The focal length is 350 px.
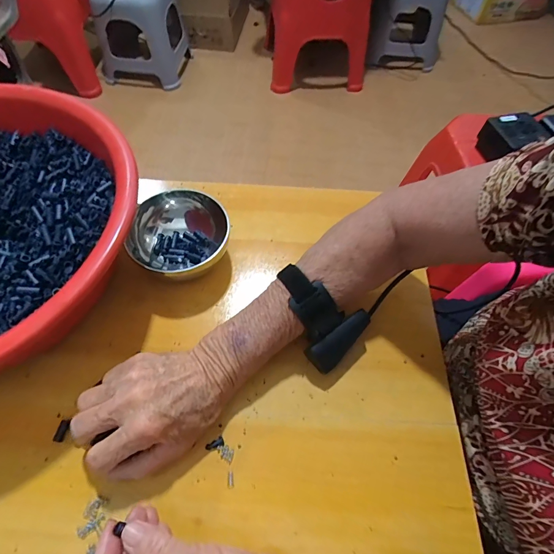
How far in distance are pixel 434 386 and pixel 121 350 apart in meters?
0.32

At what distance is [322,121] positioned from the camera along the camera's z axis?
136.2cm

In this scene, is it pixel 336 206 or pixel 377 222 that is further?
pixel 336 206

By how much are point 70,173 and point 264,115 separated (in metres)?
1.08

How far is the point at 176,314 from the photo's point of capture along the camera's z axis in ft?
1.26

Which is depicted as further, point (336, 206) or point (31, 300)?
point (336, 206)

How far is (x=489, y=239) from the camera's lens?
0.26 m

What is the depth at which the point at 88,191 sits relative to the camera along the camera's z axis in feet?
1.14

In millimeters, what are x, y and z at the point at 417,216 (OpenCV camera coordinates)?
(117, -51, 292)

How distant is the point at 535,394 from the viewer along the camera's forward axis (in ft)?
0.83

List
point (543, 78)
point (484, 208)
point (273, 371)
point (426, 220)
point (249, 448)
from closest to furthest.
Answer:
point (484, 208), point (426, 220), point (249, 448), point (273, 371), point (543, 78)

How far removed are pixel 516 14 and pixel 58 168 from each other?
7.284ft

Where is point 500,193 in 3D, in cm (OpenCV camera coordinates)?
(15.8, -5.9, 24.8)

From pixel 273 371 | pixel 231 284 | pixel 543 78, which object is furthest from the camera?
pixel 543 78

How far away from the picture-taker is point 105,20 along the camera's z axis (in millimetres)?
1217

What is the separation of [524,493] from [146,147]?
4.785ft

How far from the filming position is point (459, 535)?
11.47 inches

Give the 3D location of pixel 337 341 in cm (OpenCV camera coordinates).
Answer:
(5.9, 6.2, 34.2)

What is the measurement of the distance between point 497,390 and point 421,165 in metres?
0.51

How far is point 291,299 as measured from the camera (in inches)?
12.50

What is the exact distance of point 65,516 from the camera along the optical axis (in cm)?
29.0

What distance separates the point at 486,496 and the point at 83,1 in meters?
1.80

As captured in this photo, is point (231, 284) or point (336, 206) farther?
point (336, 206)
